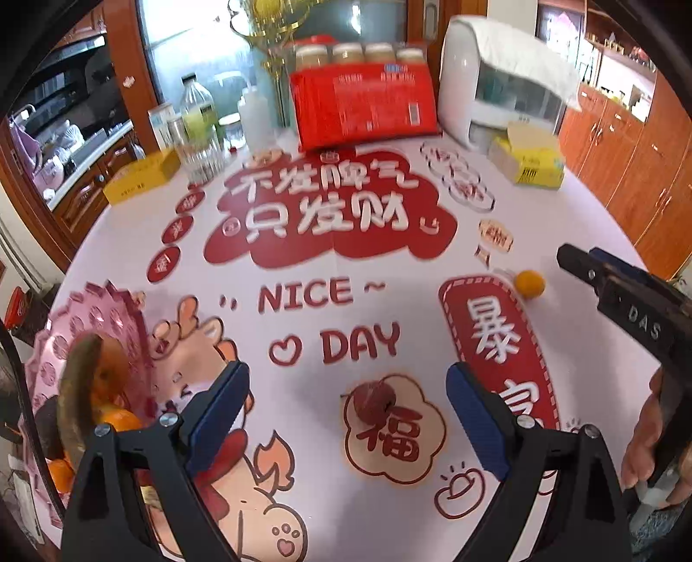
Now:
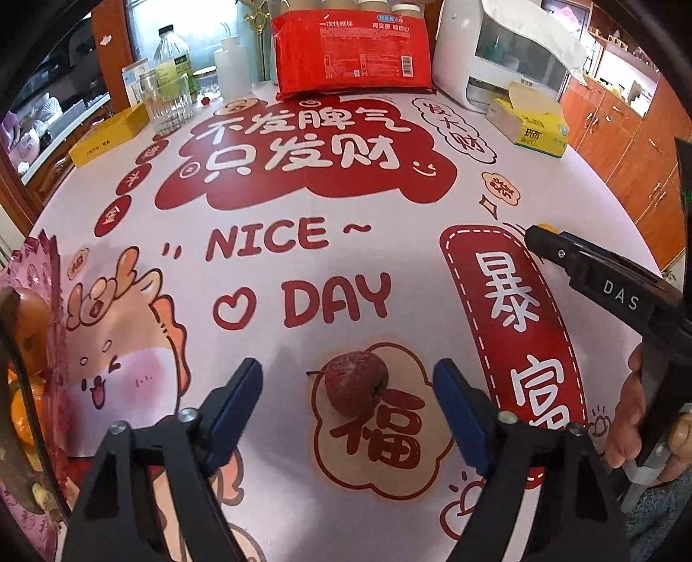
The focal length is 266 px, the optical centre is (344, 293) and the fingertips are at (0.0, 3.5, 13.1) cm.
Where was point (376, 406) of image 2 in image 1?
[387, 417]
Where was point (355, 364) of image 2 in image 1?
[373, 389]
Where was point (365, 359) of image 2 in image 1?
[380, 386]
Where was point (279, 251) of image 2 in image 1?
[316, 306]
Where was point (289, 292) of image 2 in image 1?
[326, 338]
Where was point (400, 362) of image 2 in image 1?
[405, 387]
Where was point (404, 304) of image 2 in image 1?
[409, 345]
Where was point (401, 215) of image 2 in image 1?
[409, 272]
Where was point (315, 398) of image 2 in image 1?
[346, 413]
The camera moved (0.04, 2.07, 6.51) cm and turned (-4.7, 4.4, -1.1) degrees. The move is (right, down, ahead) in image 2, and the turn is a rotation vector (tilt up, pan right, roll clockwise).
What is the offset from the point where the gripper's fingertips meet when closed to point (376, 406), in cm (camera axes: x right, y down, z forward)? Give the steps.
Match in image 1: (387, 417)
Lens distortion: too large to triangulate
Estimated depth ≈ 13.3 cm
Right of the camera ≈ 1.7 cm
Down from the camera ≈ 6.0 cm
Offset = (right, down, depth) − fingertips = (1.7, 6.0, 13.3) − (0.0, 3.5, 13.1) = (1.7, 2.5, 0.2) cm
Is that point where the fingertips would close? no
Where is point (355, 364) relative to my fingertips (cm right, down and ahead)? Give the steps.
Match in image 1: (373, 389)
Lens distortion: small
Corrected for the turn = (373, 389) rotated by (4.7, -4.4, 1.1) degrees = (350, 365)
Shift in x = 350 − 355 = -5 px, too small to triangulate
Estimated depth ≈ 11.7 cm
Right of the camera = (x − centre x) × depth ÷ focal length = (355 − 344) × 11.7 ÷ 266 = 0.5 cm
Down from the camera = (y − centre y) × depth ÷ focal length = (364 − 293) × 11.7 ÷ 266 = 3.1 cm
Offset = (right, down, depth) − fingertips = (0.5, 3.1, 11.7) − (0.0, 3.5, 13.1) = (0.5, -0.4, -1.4) cm
Is that point where the fingertips would close? yes
